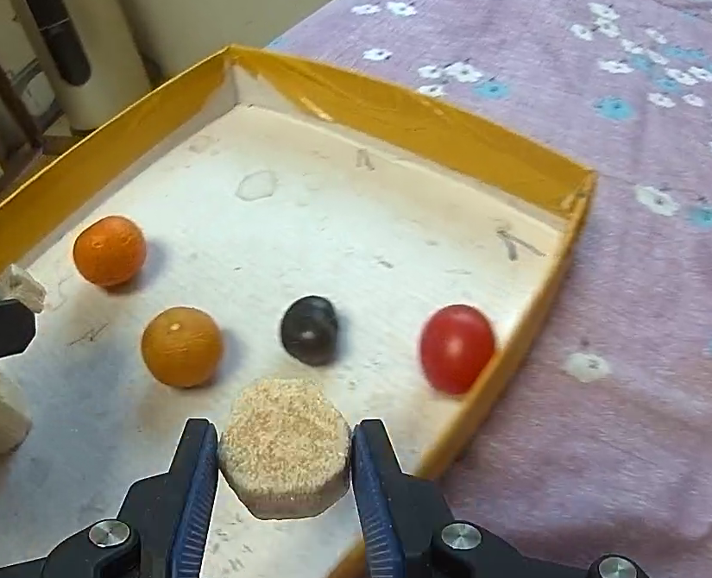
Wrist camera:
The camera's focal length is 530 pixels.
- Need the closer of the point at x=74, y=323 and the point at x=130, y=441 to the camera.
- The point at x=130, y=441
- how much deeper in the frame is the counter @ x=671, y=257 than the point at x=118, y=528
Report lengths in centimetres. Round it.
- 16 cm
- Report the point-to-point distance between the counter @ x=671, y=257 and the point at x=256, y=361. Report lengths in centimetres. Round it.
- 20 cm
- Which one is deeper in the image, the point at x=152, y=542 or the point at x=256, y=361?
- The point at x=256, y=361
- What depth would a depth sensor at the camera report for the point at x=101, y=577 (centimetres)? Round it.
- 6 cm
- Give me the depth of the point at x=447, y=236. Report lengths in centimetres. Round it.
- 24 cm
